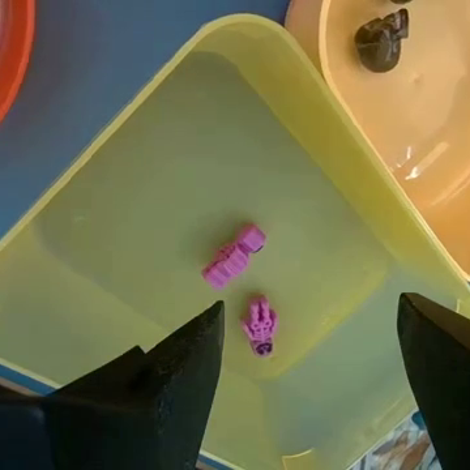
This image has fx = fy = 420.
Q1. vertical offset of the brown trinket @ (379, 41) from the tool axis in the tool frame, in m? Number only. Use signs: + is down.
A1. -0.073

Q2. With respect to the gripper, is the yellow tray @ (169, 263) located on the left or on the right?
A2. left

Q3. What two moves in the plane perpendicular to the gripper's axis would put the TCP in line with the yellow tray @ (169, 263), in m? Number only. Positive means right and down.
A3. (-0.055, 0.025)

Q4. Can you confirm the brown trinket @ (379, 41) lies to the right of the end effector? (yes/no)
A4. Yes

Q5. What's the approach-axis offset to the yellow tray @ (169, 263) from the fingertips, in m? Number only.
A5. 0.091

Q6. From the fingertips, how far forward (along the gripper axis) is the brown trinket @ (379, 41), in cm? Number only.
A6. 9.2

